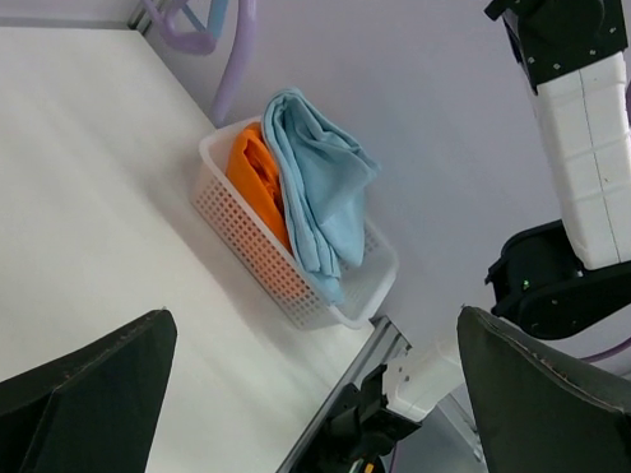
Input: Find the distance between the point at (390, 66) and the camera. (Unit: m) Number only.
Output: 0.791
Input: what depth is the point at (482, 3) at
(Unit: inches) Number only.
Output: 27.7
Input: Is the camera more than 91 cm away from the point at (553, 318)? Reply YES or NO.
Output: NO.
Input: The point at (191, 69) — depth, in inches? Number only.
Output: 36.9
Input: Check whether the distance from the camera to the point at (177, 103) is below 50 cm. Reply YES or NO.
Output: NO.
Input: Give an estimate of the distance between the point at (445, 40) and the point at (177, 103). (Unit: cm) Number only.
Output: 45.7
